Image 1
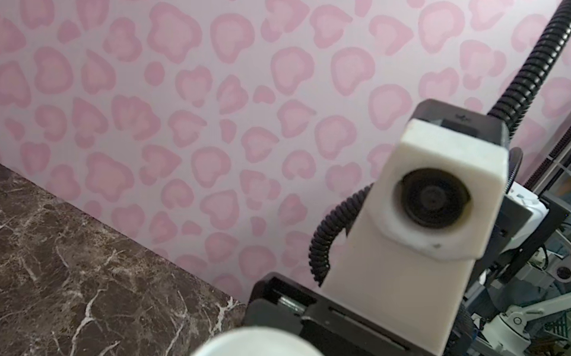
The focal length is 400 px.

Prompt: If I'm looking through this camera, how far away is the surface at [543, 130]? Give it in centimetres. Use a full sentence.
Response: The z-distance from the camera to the surface at [543, 130] is 71 cm.

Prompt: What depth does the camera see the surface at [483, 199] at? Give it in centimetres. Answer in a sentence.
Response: The distance from the camera to the surface at [483, 199] comes out to 12 cm.

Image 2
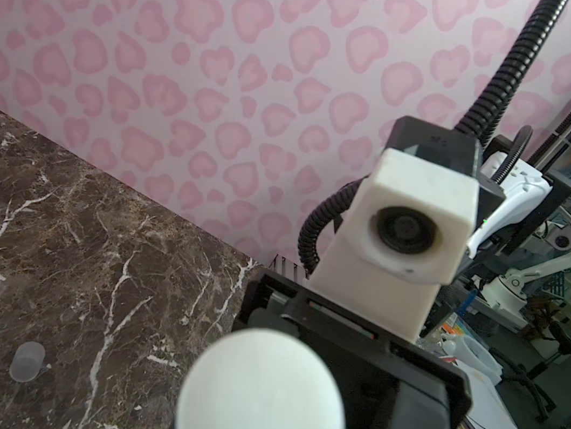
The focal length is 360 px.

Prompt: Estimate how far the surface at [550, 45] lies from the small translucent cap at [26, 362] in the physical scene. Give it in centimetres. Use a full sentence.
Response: Between the small translucent cap at [26, 362] and the surface at [550, 45], the distance is 84 cm.

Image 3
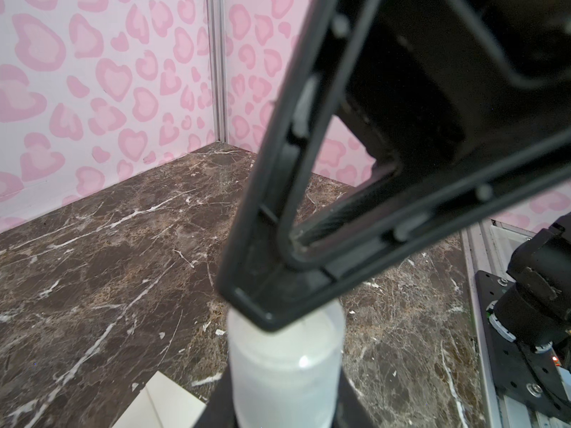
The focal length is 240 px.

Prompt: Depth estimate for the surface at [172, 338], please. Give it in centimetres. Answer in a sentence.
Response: The distance from the camera to the surface at [172, 338] comes out to 29 cm.

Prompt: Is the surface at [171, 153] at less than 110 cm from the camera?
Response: Yes

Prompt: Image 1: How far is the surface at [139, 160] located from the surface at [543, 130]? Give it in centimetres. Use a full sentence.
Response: The estimated distance from the surface at [543, 130] to the surface at [139, 160] is 69 cm.

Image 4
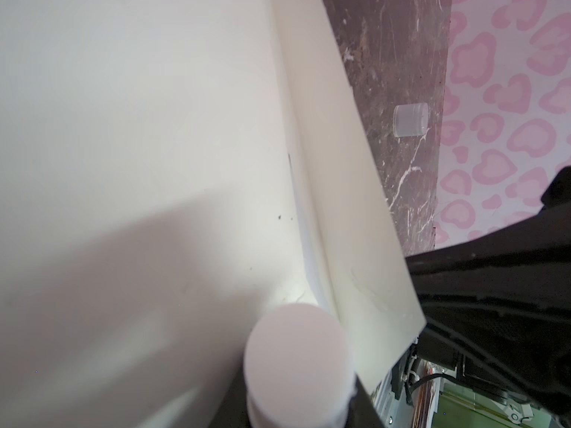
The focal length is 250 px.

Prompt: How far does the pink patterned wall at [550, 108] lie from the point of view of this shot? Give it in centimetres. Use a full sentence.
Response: In this image, the depth of the pink patterned wall at [550, 108] is roughly 45 cm.

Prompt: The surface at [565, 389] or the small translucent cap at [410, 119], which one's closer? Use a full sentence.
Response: Of the surface at [565, 389] and the small translucent cap at [410, 119], the one nearer the lens is the surface at [565, 389].

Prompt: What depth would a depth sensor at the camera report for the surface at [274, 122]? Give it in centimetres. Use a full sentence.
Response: The range from the camera to the surface at [274, 122] is 9 cm.

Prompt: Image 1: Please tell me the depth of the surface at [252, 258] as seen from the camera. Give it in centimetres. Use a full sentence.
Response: From the lens, the surface at [252, 258] is about 75 cm away.

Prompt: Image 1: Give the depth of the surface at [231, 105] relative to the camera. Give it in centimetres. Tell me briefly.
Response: The surface at [231, 105] is at a depth of 67 cm.

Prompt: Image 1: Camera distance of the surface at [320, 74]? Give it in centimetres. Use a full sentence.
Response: Relative to the camera, the surface at [320, 74] sits at a depth of 67 cm.

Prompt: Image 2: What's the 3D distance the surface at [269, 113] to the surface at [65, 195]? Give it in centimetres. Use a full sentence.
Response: The straight-line distance between the surface at [269, 113] and the surface at [65, 195] is 37 cm.

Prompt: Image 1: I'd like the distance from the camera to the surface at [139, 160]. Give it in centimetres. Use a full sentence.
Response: The surface at [139, 160] appears at a camera distance of 69 cm.

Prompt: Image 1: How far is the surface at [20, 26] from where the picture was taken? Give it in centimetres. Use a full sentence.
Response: Along the camera's viewing axis, the surface at [20, 26] is 62 cm out.

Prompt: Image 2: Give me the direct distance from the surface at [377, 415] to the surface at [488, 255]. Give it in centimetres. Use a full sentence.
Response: The Euclidean distance from the surface at [377, 415] to the surface at [488, 255] measures 27 cm.

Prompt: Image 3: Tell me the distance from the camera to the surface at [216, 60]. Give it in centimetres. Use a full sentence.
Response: The surface at [216, 60] lies at roughly 69 cm from the camera.

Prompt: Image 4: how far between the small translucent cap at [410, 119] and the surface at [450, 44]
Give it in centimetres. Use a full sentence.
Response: Measured in 3D, the distance from the small translucent cap at [410, 119] to the surface at [450, 44] is 45 cm.

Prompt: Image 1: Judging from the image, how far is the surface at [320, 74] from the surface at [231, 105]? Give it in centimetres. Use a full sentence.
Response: distance from the surface at [320, 74] to the surface at [231, 105] is roughly 16 cm

